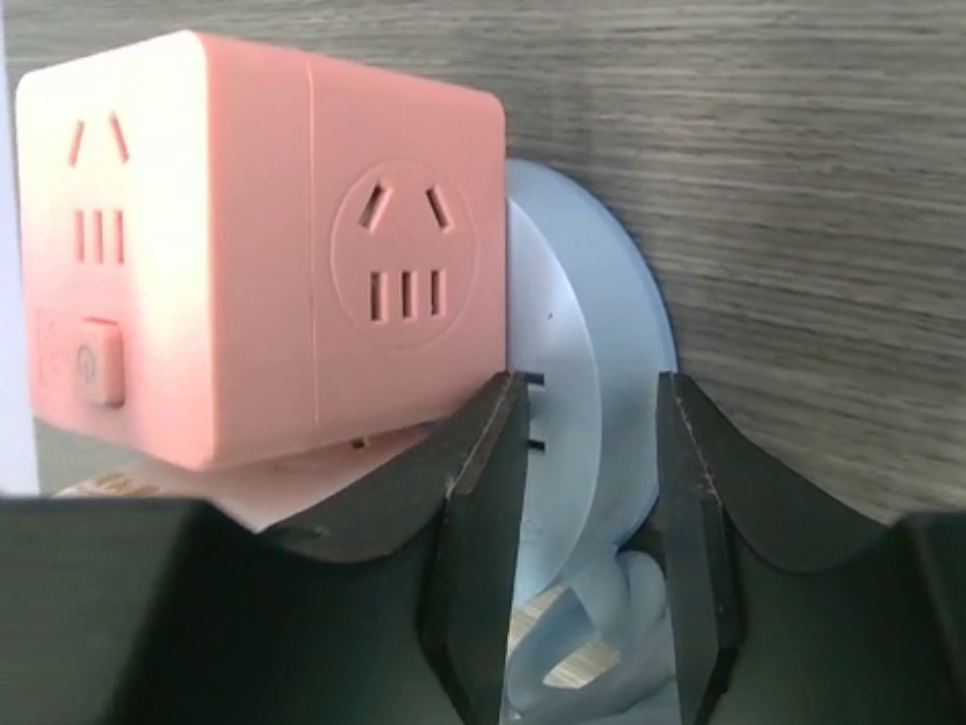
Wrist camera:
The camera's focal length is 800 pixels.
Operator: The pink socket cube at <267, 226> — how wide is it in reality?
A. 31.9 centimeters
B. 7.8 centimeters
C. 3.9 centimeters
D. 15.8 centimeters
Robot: B.
